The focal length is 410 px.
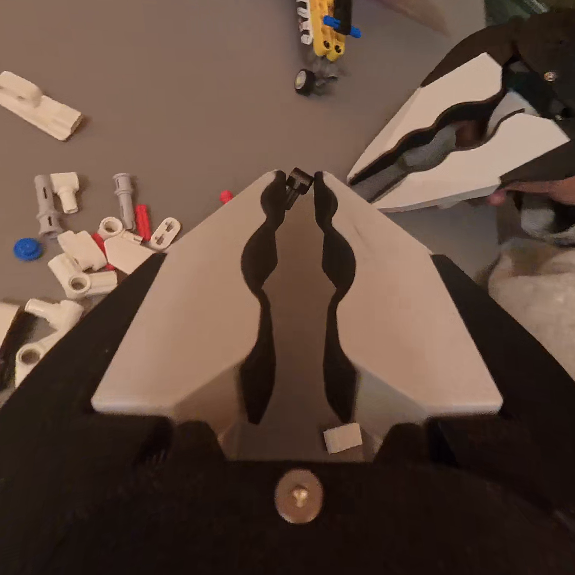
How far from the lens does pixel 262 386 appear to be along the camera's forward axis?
0.08 metres

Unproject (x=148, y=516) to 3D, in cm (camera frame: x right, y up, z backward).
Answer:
(-1.6, -2.6, -5.5)

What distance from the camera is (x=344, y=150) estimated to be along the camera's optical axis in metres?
0.24

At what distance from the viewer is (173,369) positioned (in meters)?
0.07

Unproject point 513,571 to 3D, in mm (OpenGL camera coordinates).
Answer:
(25, -29, -49)

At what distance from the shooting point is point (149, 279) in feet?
0.30

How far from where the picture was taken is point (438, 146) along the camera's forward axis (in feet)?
0.79

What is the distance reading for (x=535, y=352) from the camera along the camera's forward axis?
0.243ft

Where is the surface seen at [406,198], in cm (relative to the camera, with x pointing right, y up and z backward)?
(6.0, 4.5, -19.6)

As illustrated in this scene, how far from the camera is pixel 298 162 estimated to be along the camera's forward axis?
22.2 centimetres

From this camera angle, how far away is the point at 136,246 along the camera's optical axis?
0.516ft

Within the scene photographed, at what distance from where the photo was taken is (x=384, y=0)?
347mm
